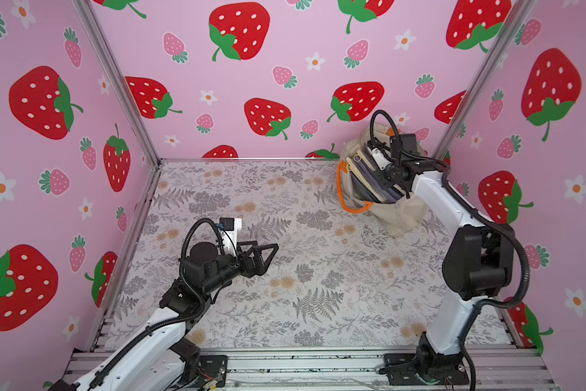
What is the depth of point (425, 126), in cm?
115.8
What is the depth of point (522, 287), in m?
0.42
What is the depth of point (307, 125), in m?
1.15
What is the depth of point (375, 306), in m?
0.86
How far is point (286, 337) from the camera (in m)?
0.81
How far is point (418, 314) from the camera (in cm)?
84.8
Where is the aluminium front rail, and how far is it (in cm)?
(497, 381), 74.5 cm
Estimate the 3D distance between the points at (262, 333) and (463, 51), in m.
1.05
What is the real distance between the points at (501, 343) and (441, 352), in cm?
31.5
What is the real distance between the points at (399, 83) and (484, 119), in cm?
30.0
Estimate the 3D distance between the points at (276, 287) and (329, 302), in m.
0.16
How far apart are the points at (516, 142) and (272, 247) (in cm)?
76.2
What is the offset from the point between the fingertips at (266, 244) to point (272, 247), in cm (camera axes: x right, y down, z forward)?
1.8, -0.2, -5.1
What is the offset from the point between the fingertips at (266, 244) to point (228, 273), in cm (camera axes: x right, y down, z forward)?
-8.2, 4.9, -9.8
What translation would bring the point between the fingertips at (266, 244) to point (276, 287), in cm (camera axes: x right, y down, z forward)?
2.5, 15.7, 12.6
